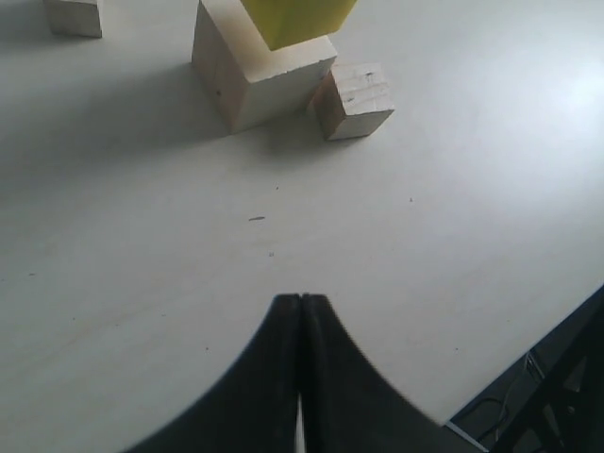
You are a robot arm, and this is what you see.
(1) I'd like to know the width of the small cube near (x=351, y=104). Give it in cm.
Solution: roughly 7.4 cm
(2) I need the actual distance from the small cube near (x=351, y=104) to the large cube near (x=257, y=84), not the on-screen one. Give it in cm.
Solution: roughly 9.0 cm
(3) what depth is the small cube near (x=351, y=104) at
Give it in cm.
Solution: roughly 38.9 cm
